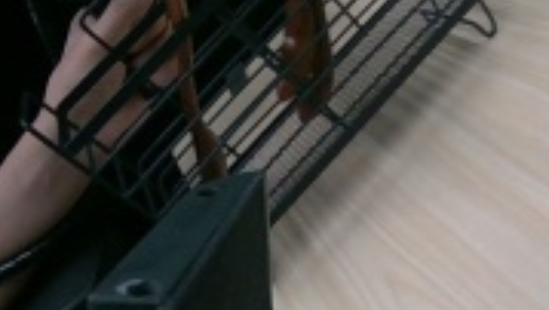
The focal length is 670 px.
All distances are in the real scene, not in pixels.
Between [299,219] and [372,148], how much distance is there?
60 mm

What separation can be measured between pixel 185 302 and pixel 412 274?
0.24 m

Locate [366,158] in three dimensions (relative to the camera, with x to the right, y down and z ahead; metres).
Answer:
(0.054, 0.002, 0.386)

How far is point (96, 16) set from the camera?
0.47m

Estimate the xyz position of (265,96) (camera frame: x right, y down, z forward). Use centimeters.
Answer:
(-0.5, -4.3, 50.4)

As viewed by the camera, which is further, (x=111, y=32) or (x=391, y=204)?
(x=111, y=32)

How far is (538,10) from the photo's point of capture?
352 mm

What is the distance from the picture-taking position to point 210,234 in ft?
0.27

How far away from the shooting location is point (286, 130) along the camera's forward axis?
46.4 centimetres

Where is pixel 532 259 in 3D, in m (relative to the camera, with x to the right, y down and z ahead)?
(0.103, 0.042, 0.253)

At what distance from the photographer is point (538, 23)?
344 millimetres

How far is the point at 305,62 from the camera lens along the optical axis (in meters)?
0.37

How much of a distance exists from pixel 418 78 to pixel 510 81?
76mm

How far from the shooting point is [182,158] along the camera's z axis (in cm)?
58.8

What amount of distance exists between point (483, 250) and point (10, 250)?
1.122 feet

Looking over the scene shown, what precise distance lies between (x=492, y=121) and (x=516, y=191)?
0.176 ft

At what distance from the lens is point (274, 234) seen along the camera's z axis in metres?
0.41

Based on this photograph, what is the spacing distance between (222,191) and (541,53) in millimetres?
278

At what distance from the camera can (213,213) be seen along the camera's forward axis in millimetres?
89
